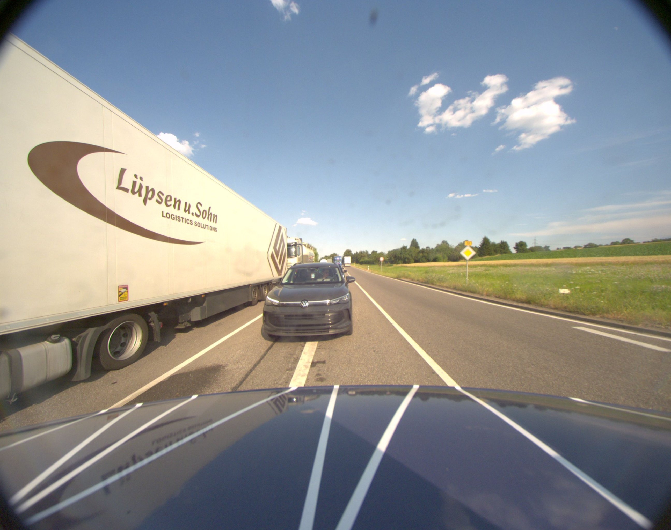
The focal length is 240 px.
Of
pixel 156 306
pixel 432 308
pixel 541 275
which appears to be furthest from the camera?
pixel 541 275

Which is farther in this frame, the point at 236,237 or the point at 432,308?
the point at 432,308

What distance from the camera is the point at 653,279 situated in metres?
9.99

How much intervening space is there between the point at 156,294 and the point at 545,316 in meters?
9.42

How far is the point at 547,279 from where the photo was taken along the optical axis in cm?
1433

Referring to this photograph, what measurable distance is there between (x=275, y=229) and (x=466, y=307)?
30.6 feet

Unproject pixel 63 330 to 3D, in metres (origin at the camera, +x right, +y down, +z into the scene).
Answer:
(-3.31, 0.76, 2.85)

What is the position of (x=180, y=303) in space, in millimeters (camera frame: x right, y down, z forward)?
(-3282, 760, 4957)

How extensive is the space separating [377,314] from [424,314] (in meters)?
1.49

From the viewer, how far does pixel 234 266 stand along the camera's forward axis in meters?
7.45

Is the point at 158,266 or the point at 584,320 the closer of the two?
the point at 158,266

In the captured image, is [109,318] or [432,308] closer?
[109,318]

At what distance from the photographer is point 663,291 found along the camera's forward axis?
7.68m

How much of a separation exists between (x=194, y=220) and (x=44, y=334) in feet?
11.0

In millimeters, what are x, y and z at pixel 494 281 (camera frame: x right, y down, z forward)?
(11060, 968, 16502)

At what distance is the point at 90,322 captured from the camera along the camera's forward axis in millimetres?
3206

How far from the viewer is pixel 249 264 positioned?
8.72 meters

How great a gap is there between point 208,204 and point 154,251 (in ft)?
7.06

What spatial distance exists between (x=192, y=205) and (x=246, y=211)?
3.19 meters

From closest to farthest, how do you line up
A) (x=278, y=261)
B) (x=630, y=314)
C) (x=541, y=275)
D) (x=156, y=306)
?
(x=156, y=306), (x=630, y=314), (x=278, y=261), (x=541, y=275)

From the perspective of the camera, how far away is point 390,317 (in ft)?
23.6

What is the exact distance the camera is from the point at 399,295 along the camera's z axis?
11.9 m

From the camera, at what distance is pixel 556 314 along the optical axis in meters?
6.74
